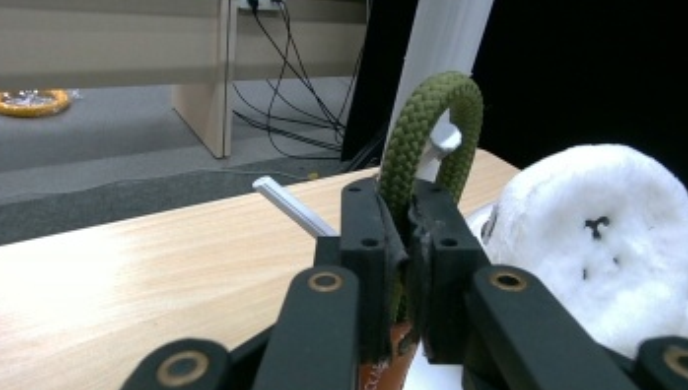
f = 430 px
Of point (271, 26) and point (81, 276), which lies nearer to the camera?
Point (81, 276), by the look of it.

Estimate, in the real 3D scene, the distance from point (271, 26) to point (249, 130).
My estimate is 0.52 meters.

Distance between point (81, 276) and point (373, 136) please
1.19 meters

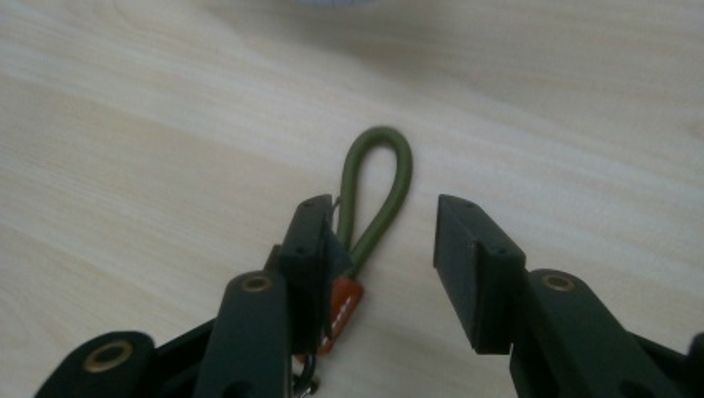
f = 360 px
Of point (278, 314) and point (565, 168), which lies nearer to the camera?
Point (278, 314), by the look of it.

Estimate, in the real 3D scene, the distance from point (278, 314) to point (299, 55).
My estimate is 0.15 meters.

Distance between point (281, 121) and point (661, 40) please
0.17 meters

